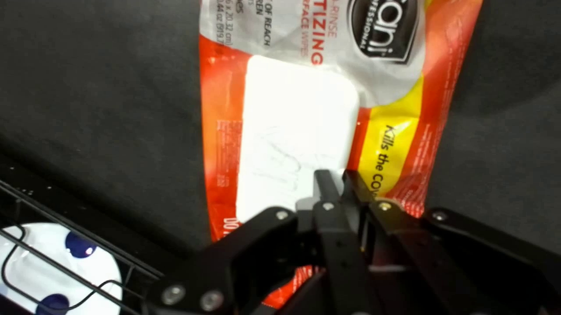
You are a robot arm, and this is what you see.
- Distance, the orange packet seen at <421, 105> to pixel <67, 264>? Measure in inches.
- About 12.1 inches.
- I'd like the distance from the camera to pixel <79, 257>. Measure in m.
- About 0.281 metres.
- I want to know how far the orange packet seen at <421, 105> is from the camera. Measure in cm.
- About 15.5 centimetres.
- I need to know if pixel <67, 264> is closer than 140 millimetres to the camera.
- No.
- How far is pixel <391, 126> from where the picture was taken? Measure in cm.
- About 16.1 centimetres.
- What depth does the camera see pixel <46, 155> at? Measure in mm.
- About 301 millimetres.
